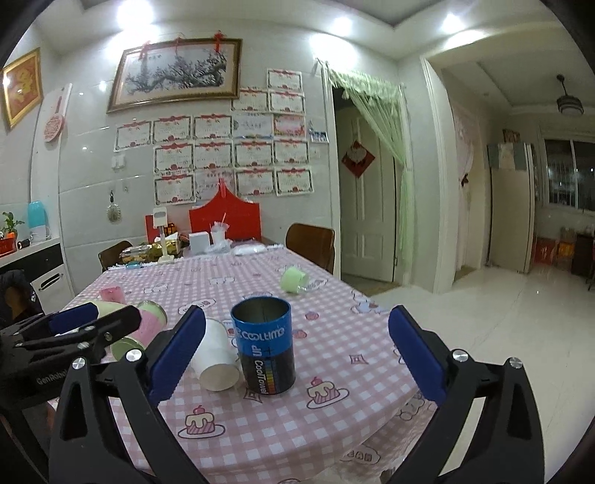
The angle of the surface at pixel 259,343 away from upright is 0°.
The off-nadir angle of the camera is 79°.
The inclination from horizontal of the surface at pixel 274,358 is 89°.
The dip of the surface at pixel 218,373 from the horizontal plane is 83°.
